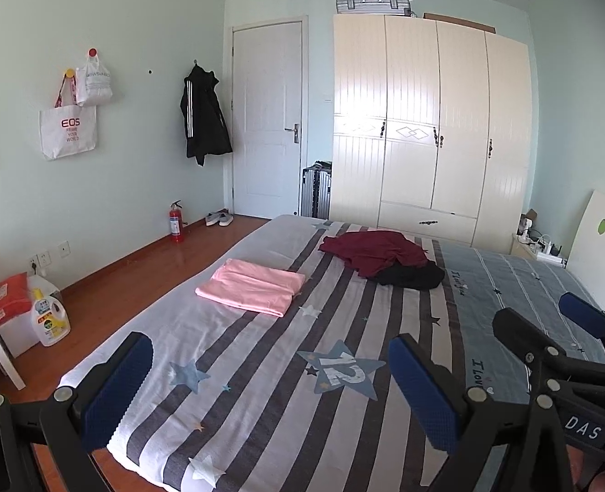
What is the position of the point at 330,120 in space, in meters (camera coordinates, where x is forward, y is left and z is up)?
(2.505, -0.290, 1.194)

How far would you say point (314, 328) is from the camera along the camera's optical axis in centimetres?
74.9

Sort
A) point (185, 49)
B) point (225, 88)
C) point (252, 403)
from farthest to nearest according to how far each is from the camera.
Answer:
point (225, 88) → point (185, 49) → point (252, 403)

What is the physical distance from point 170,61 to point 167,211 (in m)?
1.391

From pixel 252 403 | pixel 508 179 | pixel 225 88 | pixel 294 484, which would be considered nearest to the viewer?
pixel 294 484

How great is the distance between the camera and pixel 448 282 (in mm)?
1001

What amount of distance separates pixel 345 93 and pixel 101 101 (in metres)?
1.734

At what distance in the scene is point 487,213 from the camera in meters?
1.753

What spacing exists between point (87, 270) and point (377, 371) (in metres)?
2.010

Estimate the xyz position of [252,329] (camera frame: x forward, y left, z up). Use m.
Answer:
(0.730, 0.131, -0.225)

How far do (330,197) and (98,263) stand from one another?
187.4 centimetres

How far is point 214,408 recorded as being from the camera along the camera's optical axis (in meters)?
0.482

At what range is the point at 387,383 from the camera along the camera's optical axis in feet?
1.857

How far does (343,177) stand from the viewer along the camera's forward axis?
2090 mm

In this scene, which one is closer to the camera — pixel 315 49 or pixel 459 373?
pixel 459 373

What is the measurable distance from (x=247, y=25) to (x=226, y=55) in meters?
0.431

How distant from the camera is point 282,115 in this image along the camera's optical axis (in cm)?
264.3

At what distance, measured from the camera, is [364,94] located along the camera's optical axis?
184.9cm

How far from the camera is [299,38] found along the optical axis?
2.304 m

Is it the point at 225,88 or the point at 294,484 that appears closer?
the point at 294,484

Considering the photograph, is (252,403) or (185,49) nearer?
(252,403)

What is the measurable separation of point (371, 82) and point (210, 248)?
1.887 meters

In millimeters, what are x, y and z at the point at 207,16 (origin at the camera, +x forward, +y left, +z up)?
(2090, 902, 2410)
